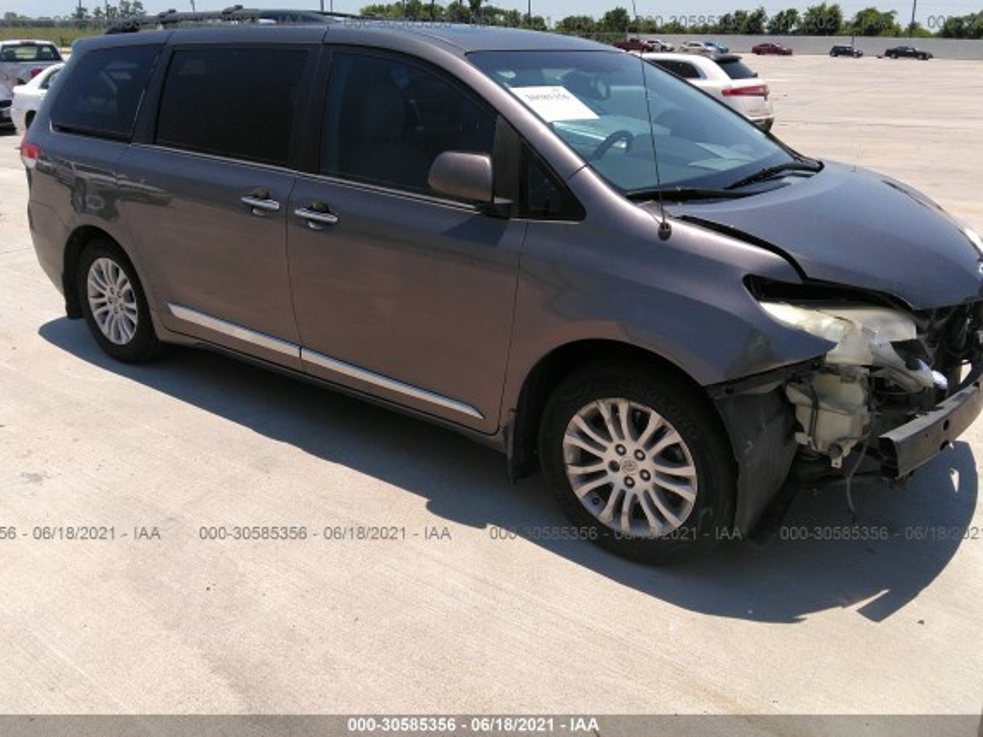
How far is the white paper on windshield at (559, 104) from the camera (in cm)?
345.7
